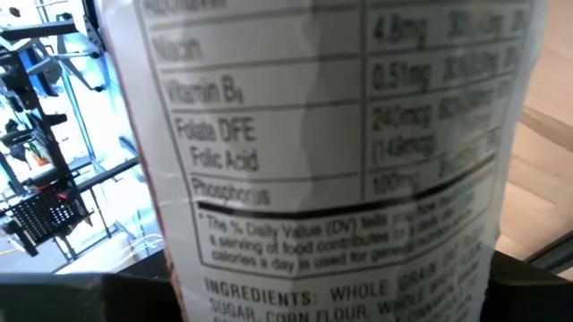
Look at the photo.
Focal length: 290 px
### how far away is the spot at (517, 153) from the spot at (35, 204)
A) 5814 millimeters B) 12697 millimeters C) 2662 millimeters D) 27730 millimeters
C)

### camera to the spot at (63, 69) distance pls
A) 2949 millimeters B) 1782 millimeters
A)

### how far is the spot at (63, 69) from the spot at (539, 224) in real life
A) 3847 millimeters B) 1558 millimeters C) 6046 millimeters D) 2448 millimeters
A)

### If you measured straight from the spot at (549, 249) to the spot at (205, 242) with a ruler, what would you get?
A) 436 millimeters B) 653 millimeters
A)

